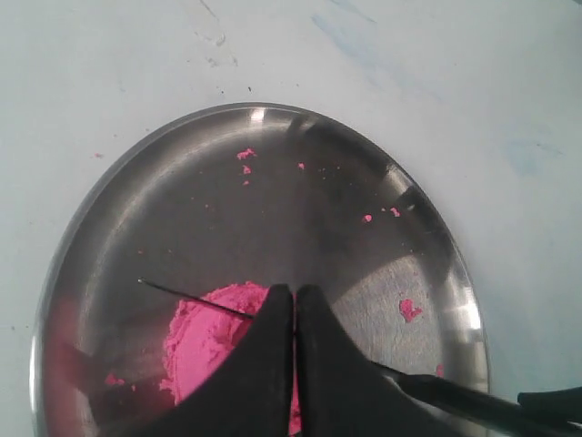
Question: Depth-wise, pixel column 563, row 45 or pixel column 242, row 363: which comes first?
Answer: Pixel column 242, row 363

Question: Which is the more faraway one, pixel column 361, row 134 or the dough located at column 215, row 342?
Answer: Pixel column 361, row 134

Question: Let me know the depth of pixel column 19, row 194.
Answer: 193 millimetres

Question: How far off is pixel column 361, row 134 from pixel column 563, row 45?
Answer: 431 millimetres

